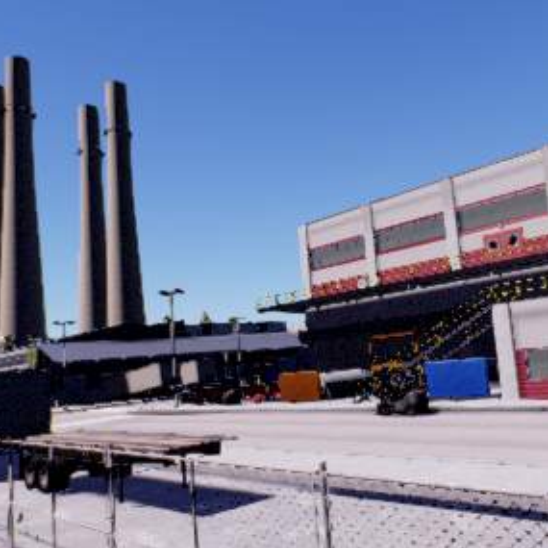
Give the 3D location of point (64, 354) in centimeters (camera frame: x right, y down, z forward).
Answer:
(-2332, 929, 7461)

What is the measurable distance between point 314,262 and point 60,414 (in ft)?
106

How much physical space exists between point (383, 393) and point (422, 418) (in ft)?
10.3

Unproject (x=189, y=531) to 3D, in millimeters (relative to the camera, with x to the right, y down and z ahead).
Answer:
(-1695, 5489, 13474)

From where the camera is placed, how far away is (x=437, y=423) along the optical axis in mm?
25361

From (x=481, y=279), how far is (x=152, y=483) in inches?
1107

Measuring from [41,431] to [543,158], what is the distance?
31.5 m

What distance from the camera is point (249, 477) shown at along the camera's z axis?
19.1 m

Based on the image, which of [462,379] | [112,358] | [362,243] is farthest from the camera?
[112,358]

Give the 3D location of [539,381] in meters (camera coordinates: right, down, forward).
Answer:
(13.22, 5.35, 28.91)

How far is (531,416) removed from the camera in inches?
963

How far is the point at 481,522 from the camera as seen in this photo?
11370 mm

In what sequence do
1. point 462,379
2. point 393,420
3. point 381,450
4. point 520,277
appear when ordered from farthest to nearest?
point 520,277, point 462,379, point 393,420, point 381,450

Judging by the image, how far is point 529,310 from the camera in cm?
2942

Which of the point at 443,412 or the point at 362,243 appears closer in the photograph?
the point at 443,412

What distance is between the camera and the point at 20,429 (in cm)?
2517

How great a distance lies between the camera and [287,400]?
142 ft

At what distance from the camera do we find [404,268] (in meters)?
41.9

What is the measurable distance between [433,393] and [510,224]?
13193mm

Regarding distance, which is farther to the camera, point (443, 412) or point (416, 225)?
point (416, 225)

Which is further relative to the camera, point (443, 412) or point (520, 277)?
point (520, 277)

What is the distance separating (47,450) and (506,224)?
99.4 feet

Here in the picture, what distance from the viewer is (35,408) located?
2561cm
